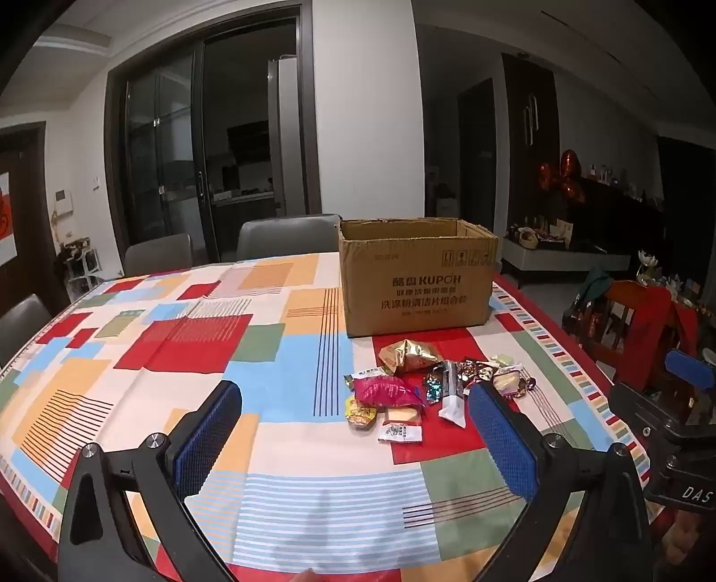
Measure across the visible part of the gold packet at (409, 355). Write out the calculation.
Physical size ~ 4.1 cm
Edges: (405, 339), (414, 370)
Apparent size = sqrt((414 - 405)**2 + (370 - 339)**2) = 32 px
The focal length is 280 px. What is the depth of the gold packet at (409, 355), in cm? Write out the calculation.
Distance from the camera = focal length * physical size / apparent size = 280 * 4.1 / 32 = 35.9 cm
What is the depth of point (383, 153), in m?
1.357
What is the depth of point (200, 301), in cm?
57.0
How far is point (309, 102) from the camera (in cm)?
119.6
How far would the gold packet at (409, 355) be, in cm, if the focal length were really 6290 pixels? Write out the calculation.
Distance from the camera = focal length * physical size / apparent size = 6290 * 4.1 / 32 = 805.9 cm
